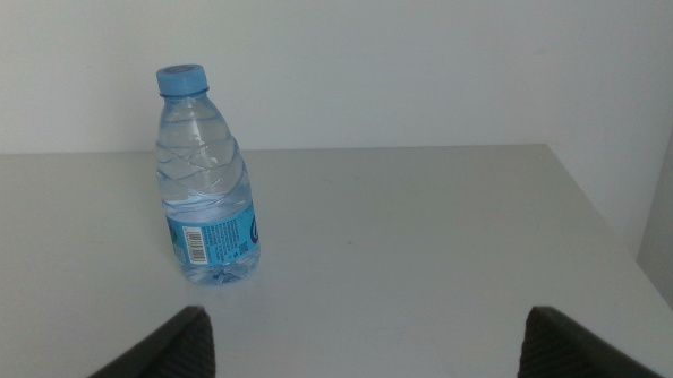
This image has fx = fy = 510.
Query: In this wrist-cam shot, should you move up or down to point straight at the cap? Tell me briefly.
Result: Looks like up.
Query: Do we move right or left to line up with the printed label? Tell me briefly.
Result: Hmm, left.
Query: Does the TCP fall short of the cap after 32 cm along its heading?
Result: no
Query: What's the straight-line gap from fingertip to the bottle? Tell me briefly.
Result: About 27 cm straight-line.
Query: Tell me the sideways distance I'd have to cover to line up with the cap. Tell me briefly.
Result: 11 cm to the left or so.
